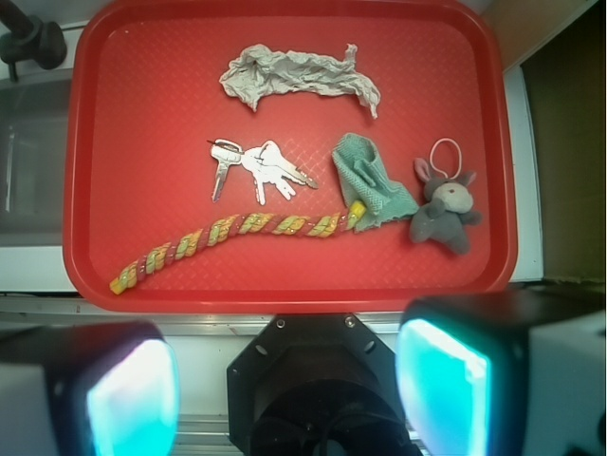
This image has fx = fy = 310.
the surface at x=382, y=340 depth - 10.8 inches
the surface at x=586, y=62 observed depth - 9.8 inches
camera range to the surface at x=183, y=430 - 10.8 inches
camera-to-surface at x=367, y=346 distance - 10.4 inches
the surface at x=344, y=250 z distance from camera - 11.3 inches
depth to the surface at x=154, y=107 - 11.4 inches
